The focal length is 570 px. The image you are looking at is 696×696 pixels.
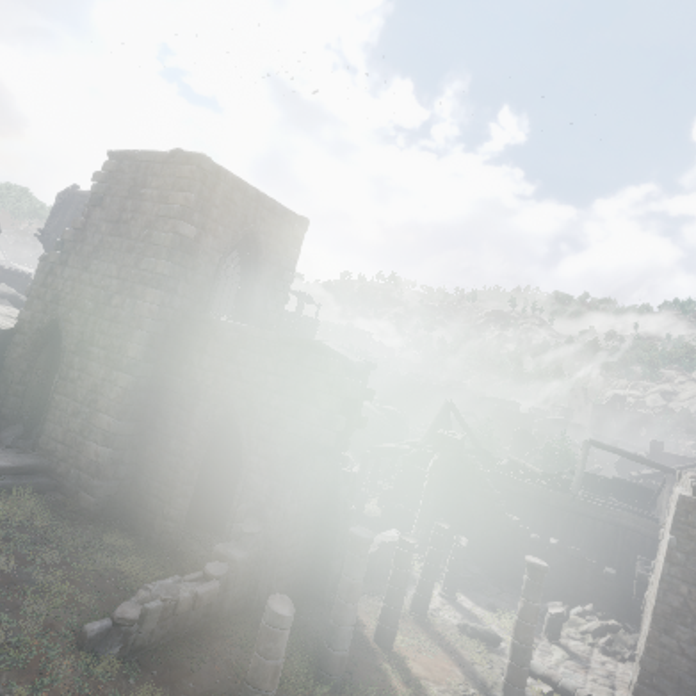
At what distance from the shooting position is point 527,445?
67.4 metres

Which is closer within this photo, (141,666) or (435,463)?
(141,666)

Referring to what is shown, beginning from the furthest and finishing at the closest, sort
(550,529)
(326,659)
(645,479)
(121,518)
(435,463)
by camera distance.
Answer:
(645,479)
(550,529)
(435,463)
(121,518)
(326,659)

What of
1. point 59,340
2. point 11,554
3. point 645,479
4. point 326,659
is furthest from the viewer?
point 645,479

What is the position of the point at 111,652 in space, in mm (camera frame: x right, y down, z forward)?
(-4188, 5307, 10850)

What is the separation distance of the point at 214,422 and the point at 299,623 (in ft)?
18.5

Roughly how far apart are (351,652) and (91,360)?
35.0 ft

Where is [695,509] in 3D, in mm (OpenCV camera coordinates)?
(9395, 4296, 15946)

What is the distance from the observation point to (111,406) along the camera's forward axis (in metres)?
16.3

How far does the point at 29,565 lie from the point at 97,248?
30.7 feet

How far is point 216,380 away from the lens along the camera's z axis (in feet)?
52.9

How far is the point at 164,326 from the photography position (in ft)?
54.5

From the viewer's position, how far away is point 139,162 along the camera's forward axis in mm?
17461

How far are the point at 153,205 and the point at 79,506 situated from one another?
28.6ft

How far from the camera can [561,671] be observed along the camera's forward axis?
63.3 feet

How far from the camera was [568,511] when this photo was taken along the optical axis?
32.3 m

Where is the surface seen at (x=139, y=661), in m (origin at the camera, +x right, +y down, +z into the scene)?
(-3.88, 5.75, 11.44)

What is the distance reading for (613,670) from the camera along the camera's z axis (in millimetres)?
20445

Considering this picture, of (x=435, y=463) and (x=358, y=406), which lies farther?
(x=435, y=463)

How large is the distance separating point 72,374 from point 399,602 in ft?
37.7

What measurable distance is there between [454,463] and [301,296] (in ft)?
109

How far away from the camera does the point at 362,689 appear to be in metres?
13.7

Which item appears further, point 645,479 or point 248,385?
point 645,479
